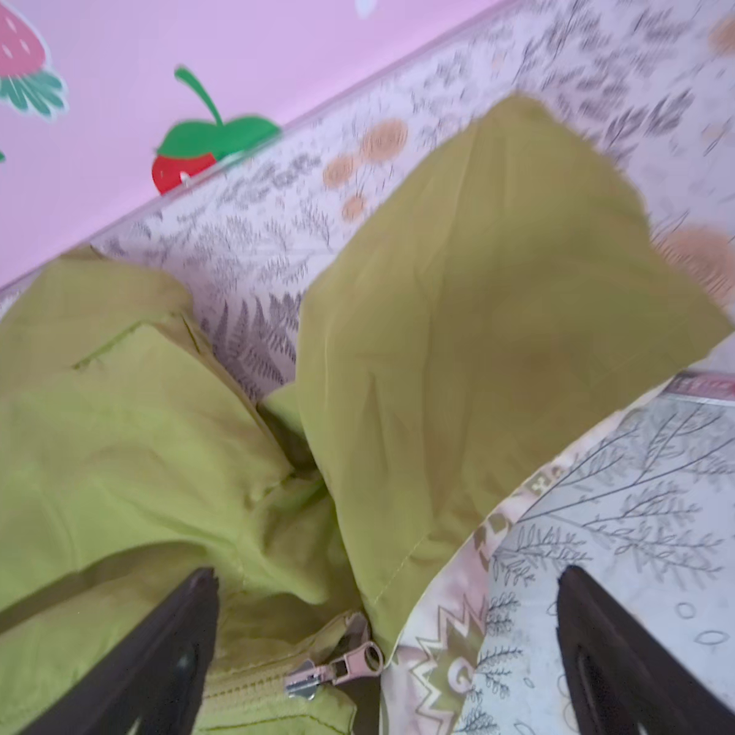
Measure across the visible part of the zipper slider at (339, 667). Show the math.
Actual span ≈ 3.9 cm
Opposite edges: (284, 688), (381, 653)
Span in the image = √((381 − 284)² + (688 − 653)²) = 103 px
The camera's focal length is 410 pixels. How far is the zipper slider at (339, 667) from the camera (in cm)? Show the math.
Distance from the camera = focal length × actual span / span in the image = 410 × 3.9 / 103 = 15.5 cm
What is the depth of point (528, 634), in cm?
19.3
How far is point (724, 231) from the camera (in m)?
0.210
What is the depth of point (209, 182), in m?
0.387
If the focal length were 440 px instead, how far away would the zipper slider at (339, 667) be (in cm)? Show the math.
Distance from the camera = focal length × actual span / span in the image = 440 × 3.9 / 103 = 16.7 cm
